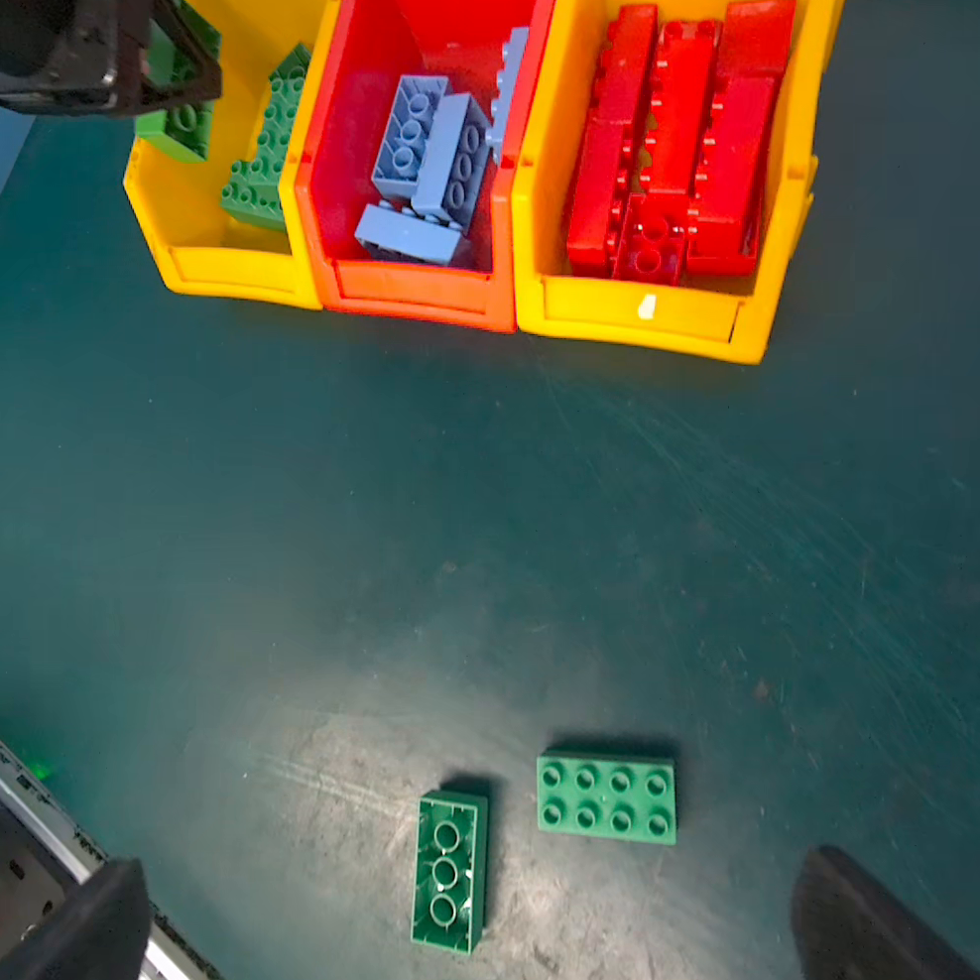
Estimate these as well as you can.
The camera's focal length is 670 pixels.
<question>To end up at the green lego at <597, 796>, should the red container at <426, 19> be nudged left or right?</question>
<answer>right</answer>
<question>Could you work out how the studs-up brick at <452, 172> must move to reach the green lego at <597, 796>, in terms of the camera's left/right, up/down and forward/back? Report lengths in m.</question>
<answer>right 0.067 m, down 0.303 m and back 0.059 m</answer>
<question>If the robot picked up the red container at <426, 19> and carried it over to the studs-up brick at <452, 172>, would it move up or down in the image?</question>
<answer>down</answer>
